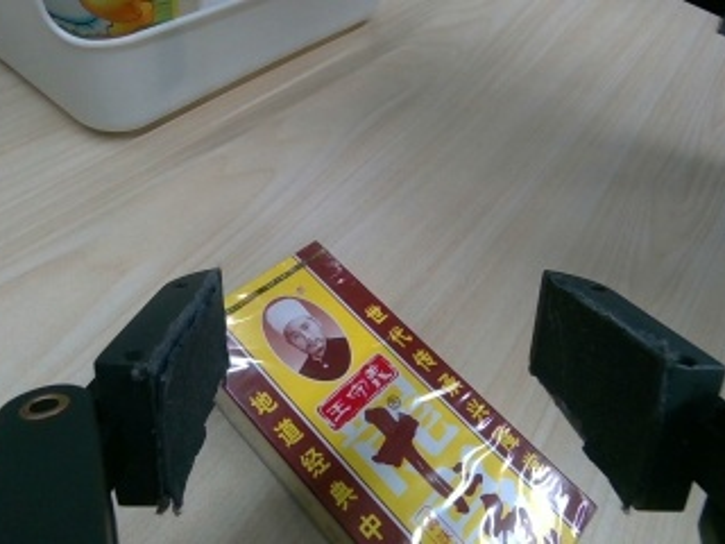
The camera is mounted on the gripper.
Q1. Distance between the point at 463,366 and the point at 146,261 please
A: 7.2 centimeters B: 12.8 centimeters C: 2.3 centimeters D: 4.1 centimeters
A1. B

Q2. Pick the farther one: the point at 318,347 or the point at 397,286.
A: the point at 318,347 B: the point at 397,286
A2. B

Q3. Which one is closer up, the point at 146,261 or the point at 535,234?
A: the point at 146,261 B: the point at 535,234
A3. A

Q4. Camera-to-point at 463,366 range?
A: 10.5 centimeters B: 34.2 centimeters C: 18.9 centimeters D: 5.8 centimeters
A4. C

